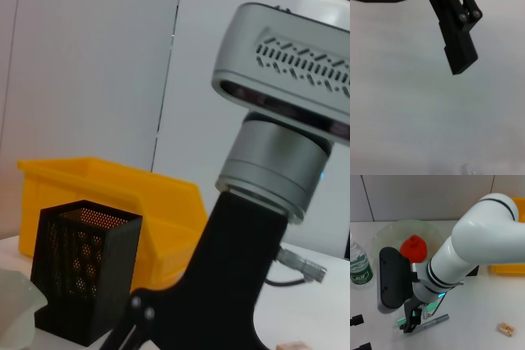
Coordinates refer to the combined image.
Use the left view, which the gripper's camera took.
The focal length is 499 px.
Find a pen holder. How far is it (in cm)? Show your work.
Position in the image: (85, 281)
Endpoints: (32, 264), (131, 281)
Apparent size = sqrt((131 - 32)^2 + (281 - 264)^2) = 100 px
True size: about 9.7 cm
Depth = focal length * true size / apparent size = 499 * 9.7 / 100 = 48.4 cm
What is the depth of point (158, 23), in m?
0.947
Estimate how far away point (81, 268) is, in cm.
44.6
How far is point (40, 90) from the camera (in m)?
0.706
